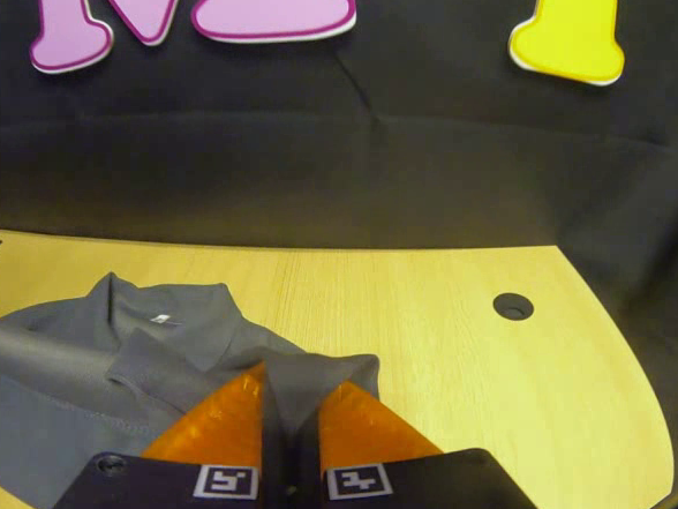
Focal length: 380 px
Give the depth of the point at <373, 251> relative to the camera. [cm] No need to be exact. Approximately 51 cm.
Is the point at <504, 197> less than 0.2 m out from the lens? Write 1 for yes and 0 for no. 0
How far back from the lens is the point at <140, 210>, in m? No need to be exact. Approximately 0.45 m.
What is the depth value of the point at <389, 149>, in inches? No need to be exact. Approximately 15 in.
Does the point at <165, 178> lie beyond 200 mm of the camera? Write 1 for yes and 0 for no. 1
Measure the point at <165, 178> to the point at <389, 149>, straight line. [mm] Approximately 270 mm.
